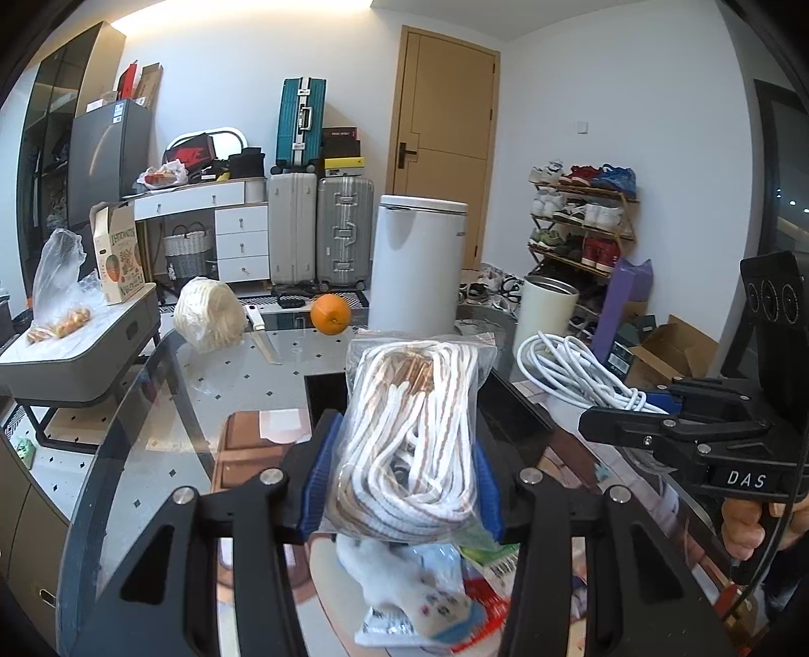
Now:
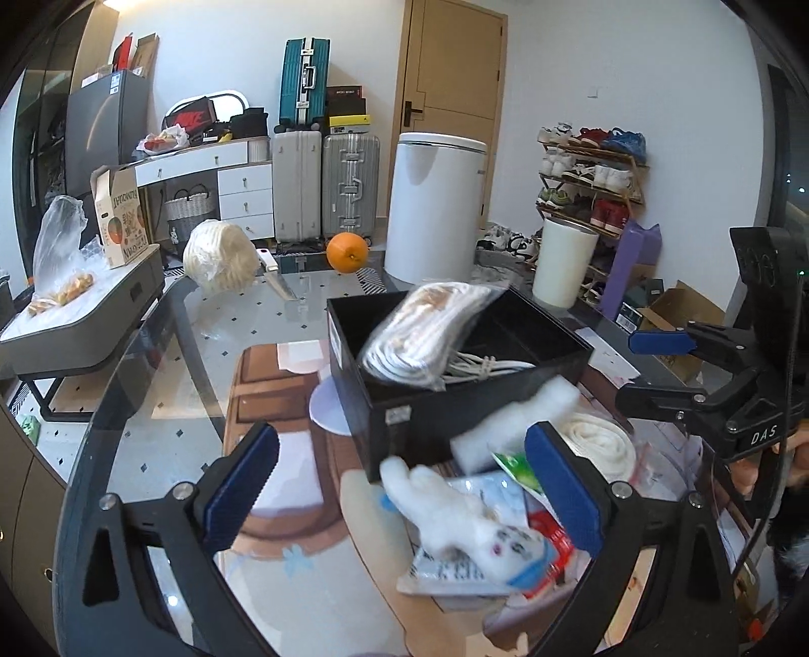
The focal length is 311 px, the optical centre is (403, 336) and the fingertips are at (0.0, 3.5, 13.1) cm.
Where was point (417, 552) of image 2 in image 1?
[368, 611]
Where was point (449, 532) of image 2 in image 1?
[384, 594]
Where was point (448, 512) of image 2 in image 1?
[385, 576]
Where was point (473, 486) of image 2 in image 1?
[419, 551]
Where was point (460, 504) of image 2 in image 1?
[397, 570]
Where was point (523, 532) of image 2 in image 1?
[452, 597]
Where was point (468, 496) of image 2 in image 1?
[408, 563]
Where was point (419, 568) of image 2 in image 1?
[370, 625]
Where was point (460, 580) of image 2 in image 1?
[405, 634]
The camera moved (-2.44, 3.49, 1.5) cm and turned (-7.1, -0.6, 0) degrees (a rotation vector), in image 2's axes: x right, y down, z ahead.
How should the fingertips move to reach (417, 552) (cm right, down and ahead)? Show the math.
Match in image 1: (368, 611)
Lens distortion: too large to triangulate
Estimated depth ≈ 13.4 cm
Right of the camera ≈ 0.8 cm
Down from the camera ≈ 11.3 cm
From the fingertips = (right, down, depth) − fingertips = (0.8, 11.3, 13.4) − (0.0, 3.5, 13.1) = (0.8, 7.8, 0.3) cm
Is that point where the fingertips would close? no
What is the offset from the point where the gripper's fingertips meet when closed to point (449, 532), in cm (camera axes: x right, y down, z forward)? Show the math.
Match in image 1: (384, 594)
Lens distortion: too large to triangulate
Estimated depth ≈ 11.7 cm
Right of the camera ≈ 2.0 cm
Down from the camera ≈ 8.7 cm
From the fingertips = (right, down, depth) − fingertips = (2.0, 8.7, 11.7) − (0.0, 3.5, 13.1) = (2.0, 5.2, -1.4) cm
Is that point where the fingertips would close? no
